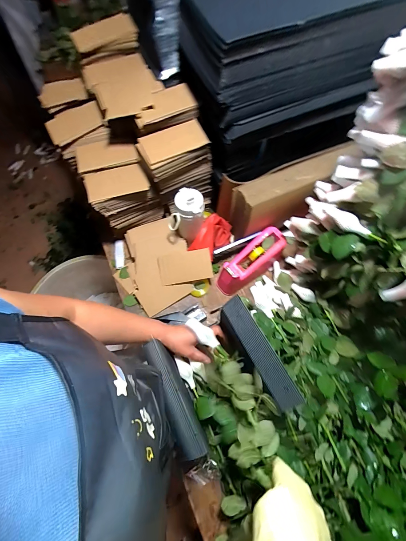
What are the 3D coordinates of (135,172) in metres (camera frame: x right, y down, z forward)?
(-0.168, -0.243, 0.631)

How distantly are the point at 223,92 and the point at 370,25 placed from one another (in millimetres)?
257

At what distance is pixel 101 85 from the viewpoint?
0.750 meters

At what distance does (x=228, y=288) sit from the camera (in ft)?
2.280

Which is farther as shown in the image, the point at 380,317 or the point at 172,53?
the point at 172,53

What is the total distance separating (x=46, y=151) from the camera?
203.1 centimetres

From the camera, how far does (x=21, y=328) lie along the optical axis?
26.5cm

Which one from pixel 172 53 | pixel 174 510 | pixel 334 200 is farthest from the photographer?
pixel 174 510

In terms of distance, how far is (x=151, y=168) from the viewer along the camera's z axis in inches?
22.16

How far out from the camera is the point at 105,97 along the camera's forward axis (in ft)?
2.600

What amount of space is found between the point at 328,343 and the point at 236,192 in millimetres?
403

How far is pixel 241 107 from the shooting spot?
1.608ft

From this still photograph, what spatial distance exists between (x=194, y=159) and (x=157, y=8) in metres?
0.284

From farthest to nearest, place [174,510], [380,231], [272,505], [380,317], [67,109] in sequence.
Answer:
[174,510], [67,109], [380,317], [380,231], [272,505]

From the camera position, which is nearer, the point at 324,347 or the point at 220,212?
the point at 324,347

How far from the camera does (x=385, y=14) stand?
411mm

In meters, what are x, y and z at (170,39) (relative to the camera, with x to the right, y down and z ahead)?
(-0.072, -0.512, 0.564)

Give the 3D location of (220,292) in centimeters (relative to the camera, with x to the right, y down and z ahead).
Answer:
(5.2, 6.5, 73.8)

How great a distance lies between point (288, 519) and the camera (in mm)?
324

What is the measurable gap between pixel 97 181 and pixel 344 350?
0.690m

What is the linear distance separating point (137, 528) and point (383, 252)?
49.9 centimetres

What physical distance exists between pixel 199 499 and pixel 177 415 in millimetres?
226

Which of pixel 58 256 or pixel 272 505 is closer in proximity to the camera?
pixel 272 505
